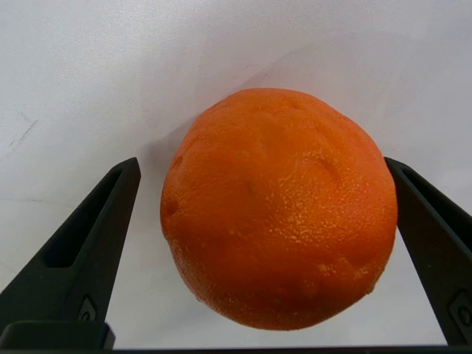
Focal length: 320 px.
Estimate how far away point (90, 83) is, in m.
0.12
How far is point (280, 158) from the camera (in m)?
0.07
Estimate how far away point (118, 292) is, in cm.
17.5
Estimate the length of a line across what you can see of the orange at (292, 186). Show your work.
True size ≈ 6.1 cm
Opposite edges: (223, 315), (334, 109)
Size in pixels = √((334 - 223)² + (315 - 109)²) = 234 px
